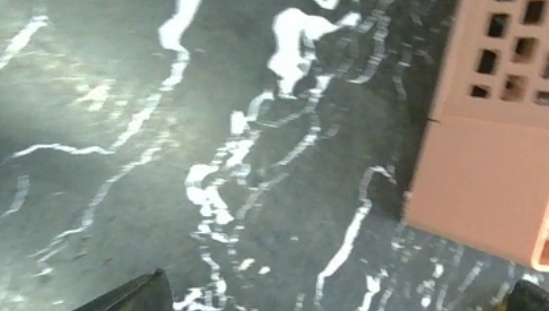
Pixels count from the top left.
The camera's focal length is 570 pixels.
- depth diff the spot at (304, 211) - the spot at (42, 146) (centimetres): 7.5
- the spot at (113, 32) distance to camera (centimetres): 22.3
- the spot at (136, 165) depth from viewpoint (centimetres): 23.5
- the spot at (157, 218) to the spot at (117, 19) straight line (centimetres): 7.9
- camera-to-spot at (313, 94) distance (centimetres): 28.1
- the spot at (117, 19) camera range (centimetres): 22.2
